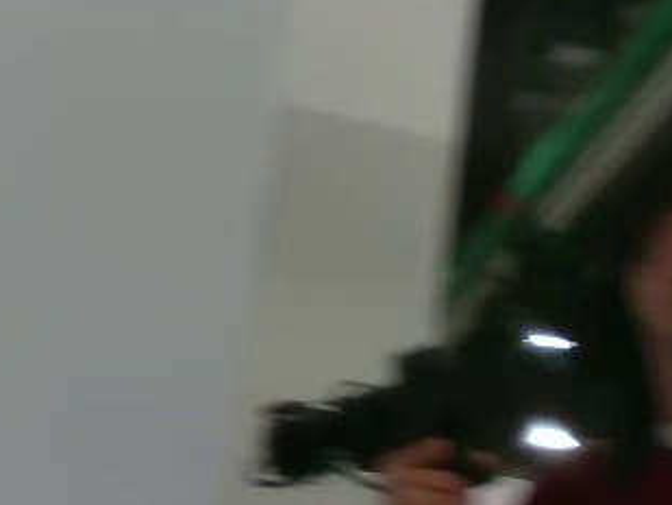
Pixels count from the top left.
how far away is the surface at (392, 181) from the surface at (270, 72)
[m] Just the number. 1.23
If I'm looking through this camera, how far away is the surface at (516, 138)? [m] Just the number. 6.77
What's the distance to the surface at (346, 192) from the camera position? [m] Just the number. 2.15
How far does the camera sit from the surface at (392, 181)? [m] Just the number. 2.18
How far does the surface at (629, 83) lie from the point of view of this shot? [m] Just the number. 4.43
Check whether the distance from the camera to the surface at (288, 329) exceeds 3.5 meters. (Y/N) N
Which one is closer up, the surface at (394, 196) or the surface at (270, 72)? surface at (270, 72)
